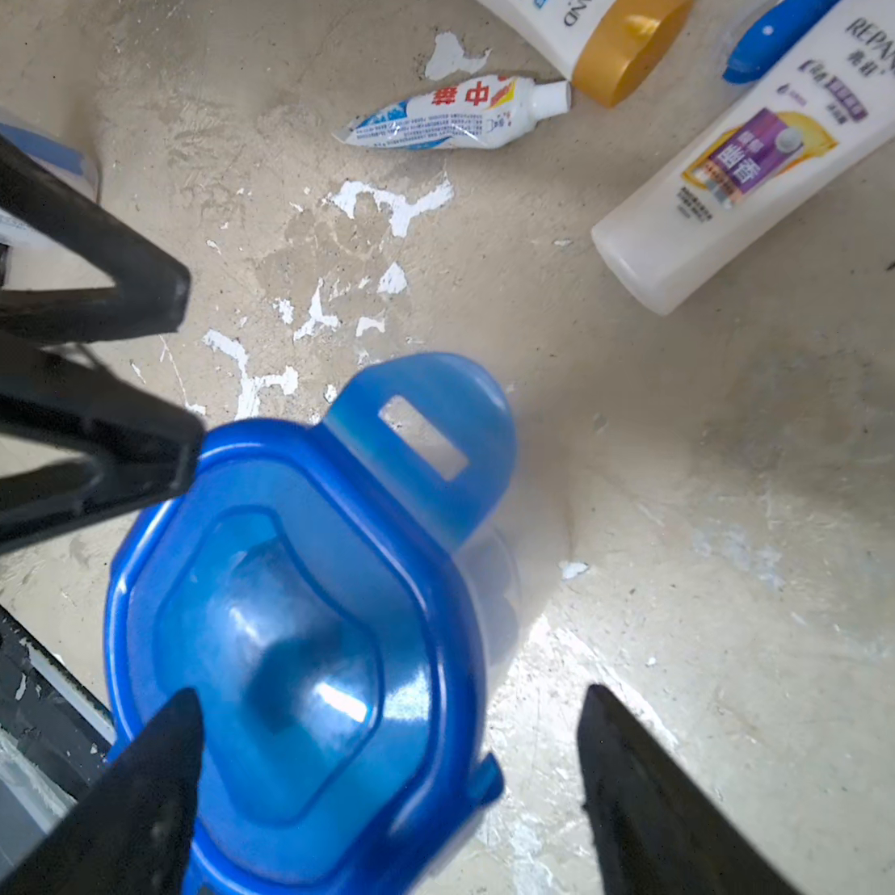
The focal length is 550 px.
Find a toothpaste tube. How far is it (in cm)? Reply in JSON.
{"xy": [483, 112], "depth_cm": 23.2}
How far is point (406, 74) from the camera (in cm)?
26.1
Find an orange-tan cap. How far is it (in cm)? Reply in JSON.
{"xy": [634, 35], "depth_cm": 19.5}
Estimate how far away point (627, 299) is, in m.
0.213
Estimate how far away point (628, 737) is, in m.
0.079
